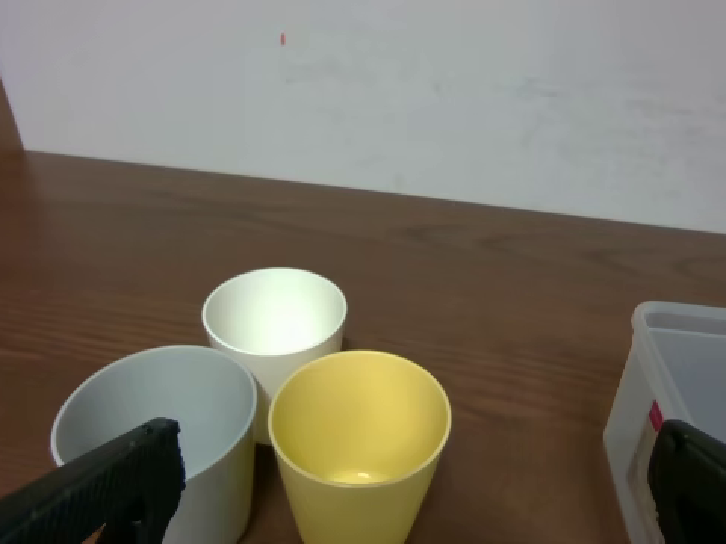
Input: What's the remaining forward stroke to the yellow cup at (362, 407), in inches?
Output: Approximately 4.9 in.
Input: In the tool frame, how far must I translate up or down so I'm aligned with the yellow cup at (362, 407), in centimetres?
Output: The gripper should go 10.0 cm down.
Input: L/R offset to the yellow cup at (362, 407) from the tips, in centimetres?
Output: 2.4 cm to the left, more or less.
